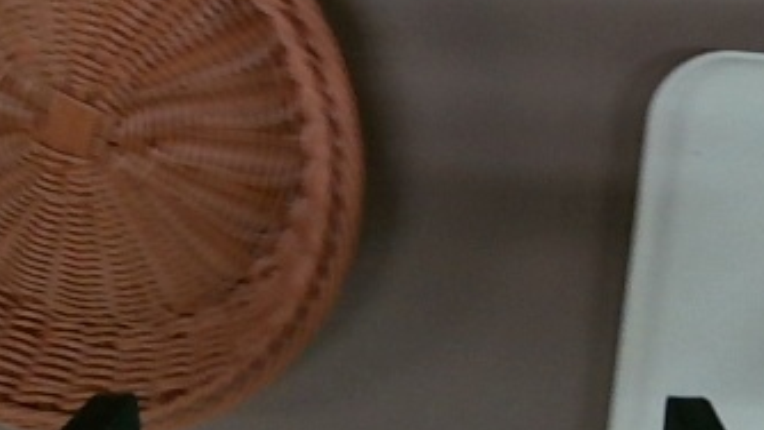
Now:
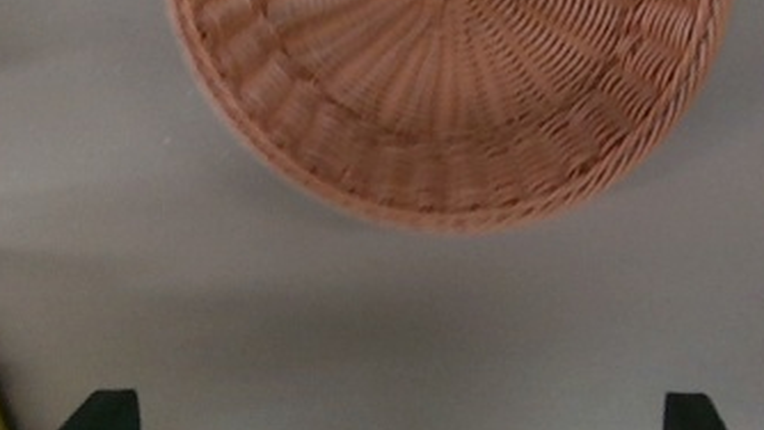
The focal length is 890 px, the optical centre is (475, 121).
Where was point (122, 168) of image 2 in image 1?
out of view
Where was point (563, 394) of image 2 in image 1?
out of view
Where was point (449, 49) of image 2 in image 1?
[68, 217]
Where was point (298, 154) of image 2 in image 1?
out of view
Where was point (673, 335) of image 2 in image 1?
out of view
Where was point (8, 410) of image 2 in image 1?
out of view
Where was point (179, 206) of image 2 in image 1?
out of view
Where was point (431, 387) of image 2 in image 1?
out of view
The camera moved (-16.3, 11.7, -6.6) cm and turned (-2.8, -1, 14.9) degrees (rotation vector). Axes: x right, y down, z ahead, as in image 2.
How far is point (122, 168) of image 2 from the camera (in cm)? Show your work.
Match in image 1: out of view, so can't triangulate
Estimated depth ≈ 55.7 cm
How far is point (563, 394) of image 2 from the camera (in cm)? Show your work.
Match in image 1: out of view, so can't triangulate
Estimated depth ≈ 60.4 cm
